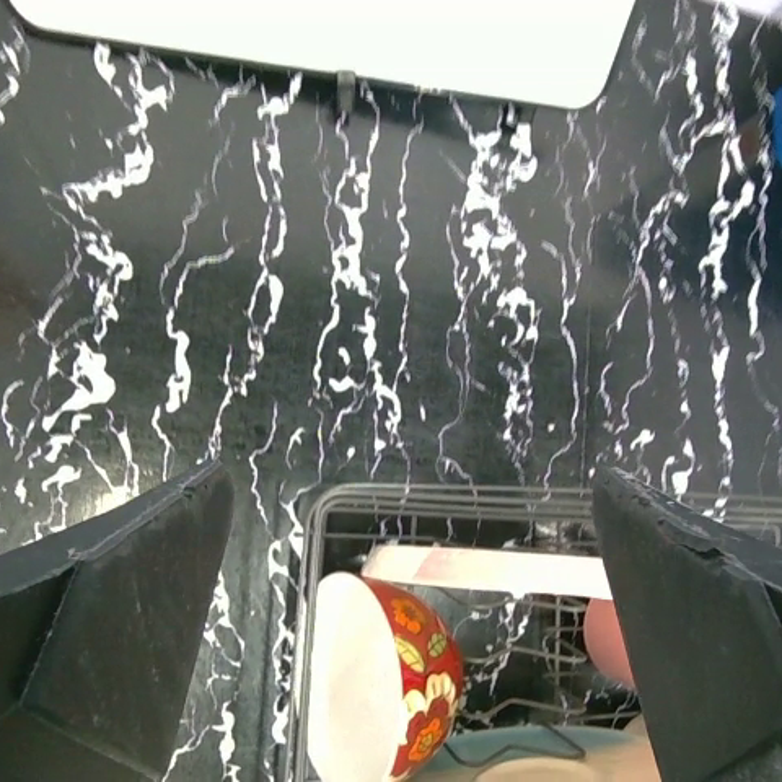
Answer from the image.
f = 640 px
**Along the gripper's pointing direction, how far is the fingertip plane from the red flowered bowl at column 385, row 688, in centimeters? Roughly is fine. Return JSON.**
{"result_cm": 1}

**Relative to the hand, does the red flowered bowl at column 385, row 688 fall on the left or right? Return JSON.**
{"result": "left"}

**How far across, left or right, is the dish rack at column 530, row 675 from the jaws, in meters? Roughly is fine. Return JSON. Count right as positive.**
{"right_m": 0.08}

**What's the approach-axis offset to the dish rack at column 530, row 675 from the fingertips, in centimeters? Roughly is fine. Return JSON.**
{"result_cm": 6}

